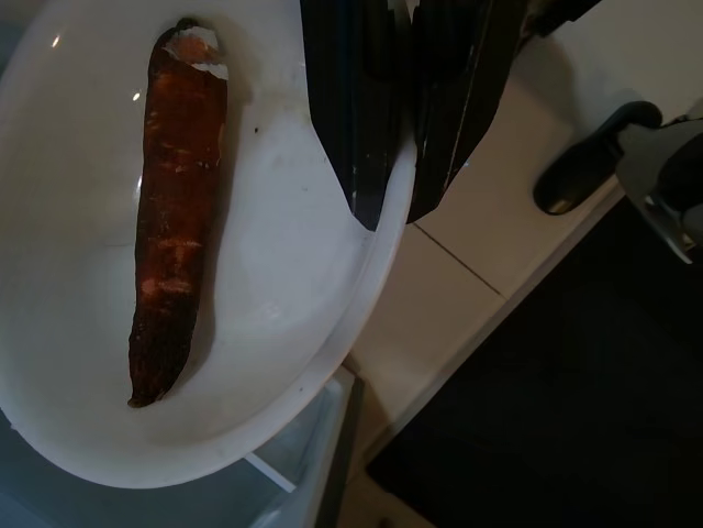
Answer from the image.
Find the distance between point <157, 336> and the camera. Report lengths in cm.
That's 13.3 cm.

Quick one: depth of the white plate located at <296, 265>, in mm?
132 mm, roughly.

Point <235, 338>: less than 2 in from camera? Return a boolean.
False

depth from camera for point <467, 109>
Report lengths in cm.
Point <467, 109> sits about 7.1 cm away.

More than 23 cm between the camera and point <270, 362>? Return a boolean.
False

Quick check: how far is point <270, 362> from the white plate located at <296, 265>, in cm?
I'd say 2.9 cm.

